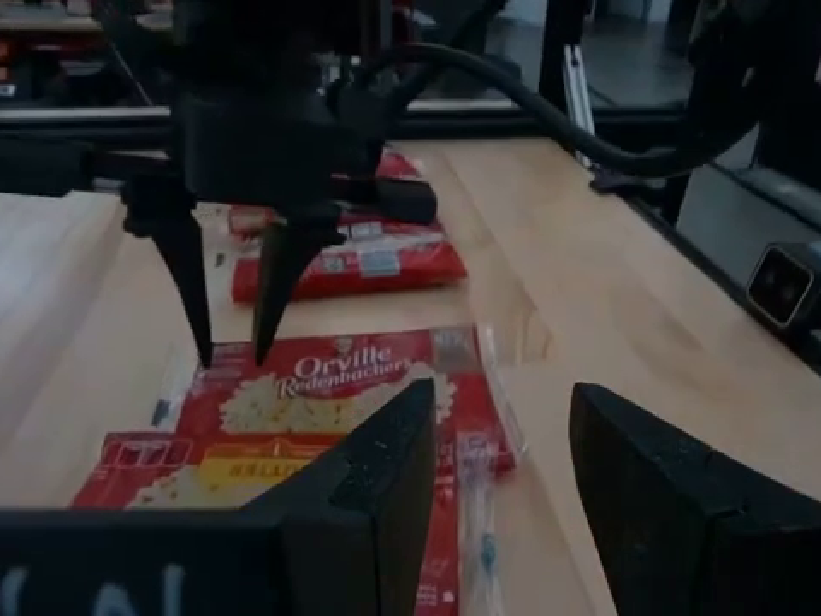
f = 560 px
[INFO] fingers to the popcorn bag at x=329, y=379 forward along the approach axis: 17.4 cm
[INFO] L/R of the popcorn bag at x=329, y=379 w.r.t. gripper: Left
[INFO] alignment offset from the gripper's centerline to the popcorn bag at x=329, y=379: 8.2 cm left and 8.0 cm down
